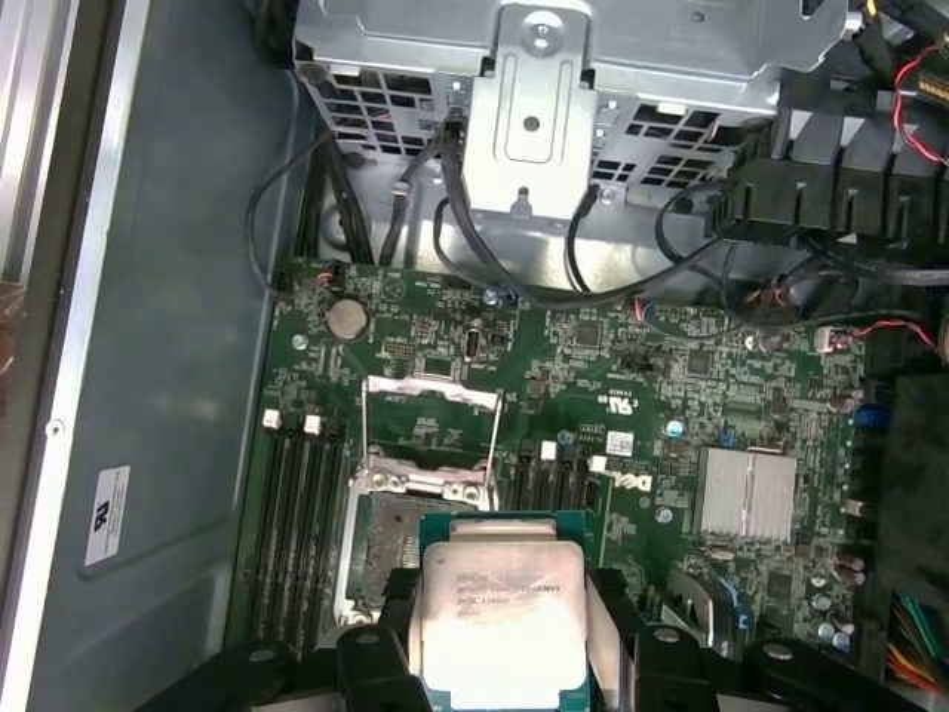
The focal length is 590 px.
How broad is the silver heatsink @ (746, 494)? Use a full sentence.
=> Side to side, the width of the silver heatsink @ (746, 494) is about 48 mm.
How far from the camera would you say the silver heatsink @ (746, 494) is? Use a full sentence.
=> The silver heatsink @ (746, 494) has a depth from the camera of 286 mm.
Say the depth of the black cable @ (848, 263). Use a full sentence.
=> The photo places the black cable @ (848, 263) at a depth of 226 mm.
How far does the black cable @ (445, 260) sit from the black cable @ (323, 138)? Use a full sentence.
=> The distance from the black cable @ (323, 138) to the black cable @ (445, 260) is 88 mm.
